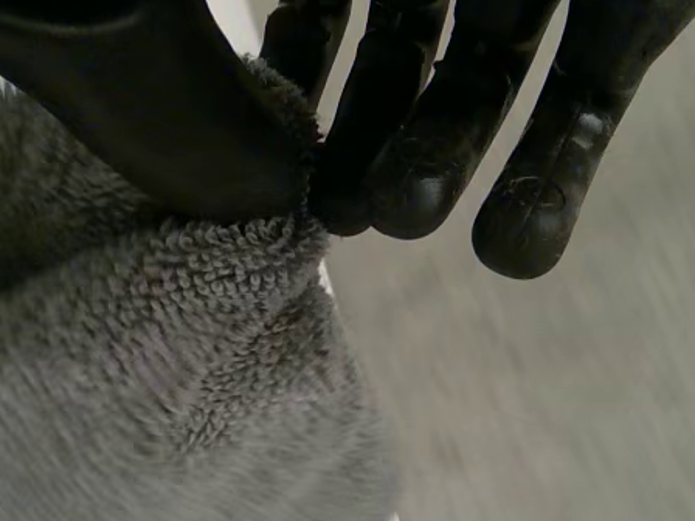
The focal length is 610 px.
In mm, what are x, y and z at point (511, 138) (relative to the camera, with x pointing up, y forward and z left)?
(132, 674, -177)

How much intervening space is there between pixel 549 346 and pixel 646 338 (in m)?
0.09

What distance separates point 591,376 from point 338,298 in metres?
0.28

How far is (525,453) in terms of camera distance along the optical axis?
1.998 ft

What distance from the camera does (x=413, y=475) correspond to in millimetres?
642

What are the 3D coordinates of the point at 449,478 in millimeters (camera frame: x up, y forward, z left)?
(-226, 629, -105)

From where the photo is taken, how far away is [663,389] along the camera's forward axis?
579mm

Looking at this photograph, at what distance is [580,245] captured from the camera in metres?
0.63

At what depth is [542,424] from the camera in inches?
23.98

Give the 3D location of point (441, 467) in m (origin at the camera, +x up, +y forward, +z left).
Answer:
(-0.216, 0.634, -0.098)

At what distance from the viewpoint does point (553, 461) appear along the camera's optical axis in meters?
0.60

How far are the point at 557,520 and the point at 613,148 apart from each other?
1.232ft

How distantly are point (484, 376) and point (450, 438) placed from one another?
0.07 metres

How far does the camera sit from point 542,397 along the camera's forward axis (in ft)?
2.01

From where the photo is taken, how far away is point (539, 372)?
0.62 m

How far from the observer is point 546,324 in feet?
2.05
